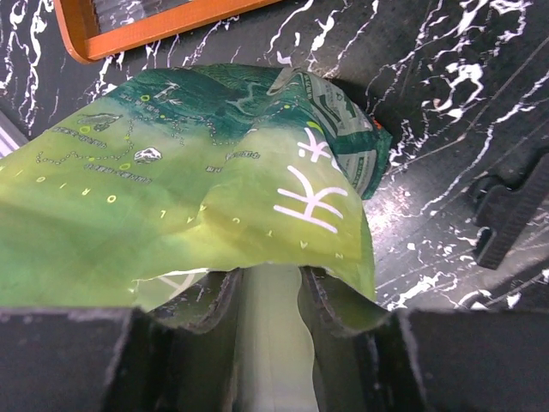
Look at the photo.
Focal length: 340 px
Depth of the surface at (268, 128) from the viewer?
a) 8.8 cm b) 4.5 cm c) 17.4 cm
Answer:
c
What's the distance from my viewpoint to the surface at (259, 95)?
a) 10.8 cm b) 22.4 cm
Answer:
b
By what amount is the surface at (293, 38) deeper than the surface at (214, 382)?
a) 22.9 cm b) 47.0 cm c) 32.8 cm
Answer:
a
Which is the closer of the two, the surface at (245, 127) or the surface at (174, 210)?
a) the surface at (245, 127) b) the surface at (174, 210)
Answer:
b
